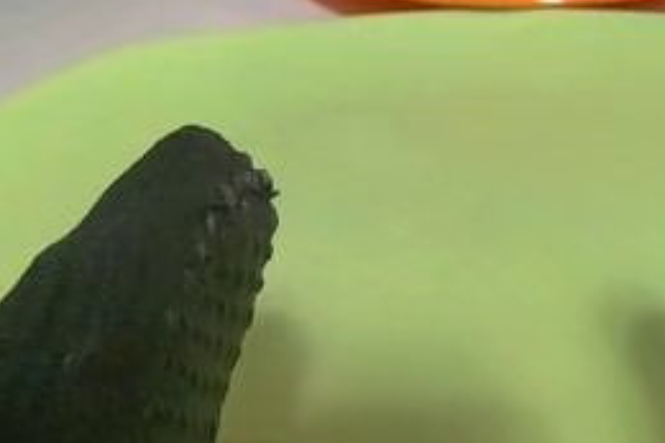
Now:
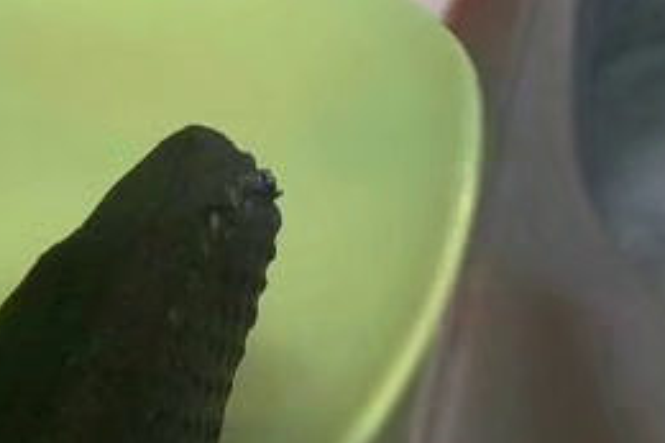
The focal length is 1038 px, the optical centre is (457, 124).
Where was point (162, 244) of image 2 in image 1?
on the gripper
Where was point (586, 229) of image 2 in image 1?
out of view
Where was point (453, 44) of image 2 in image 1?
out of view
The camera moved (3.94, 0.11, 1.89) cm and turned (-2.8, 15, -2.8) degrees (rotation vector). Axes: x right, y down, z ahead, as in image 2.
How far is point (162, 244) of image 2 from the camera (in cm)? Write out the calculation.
Same point in image 1: it moves with the camera, so can't triangulate
Depth ≈ 7.9 cm
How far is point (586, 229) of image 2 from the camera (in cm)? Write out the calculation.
Same point in image 1: out of view, so can't triangulate
Depth ≈ 20.3 cm
